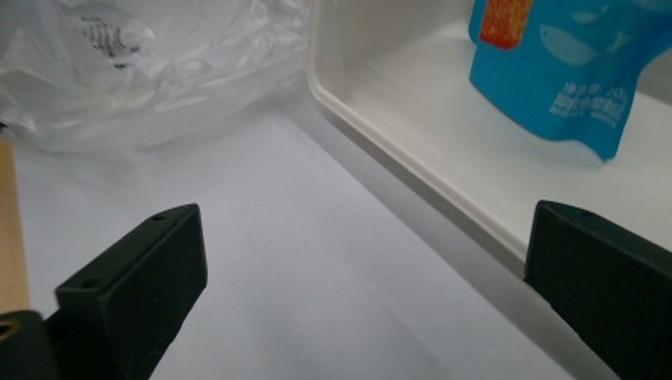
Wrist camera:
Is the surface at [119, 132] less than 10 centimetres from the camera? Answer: no
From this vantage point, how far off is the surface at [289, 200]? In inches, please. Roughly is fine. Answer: The depth is 7 inches.
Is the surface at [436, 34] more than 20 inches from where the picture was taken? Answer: no
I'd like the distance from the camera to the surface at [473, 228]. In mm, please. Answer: Somewhere near 162 millimetres.
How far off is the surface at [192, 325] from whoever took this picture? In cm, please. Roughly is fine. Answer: The camera is 14 centimetres from the surface at [192, 325].
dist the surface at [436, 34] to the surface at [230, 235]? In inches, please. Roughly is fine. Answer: I'd say 9 inches.
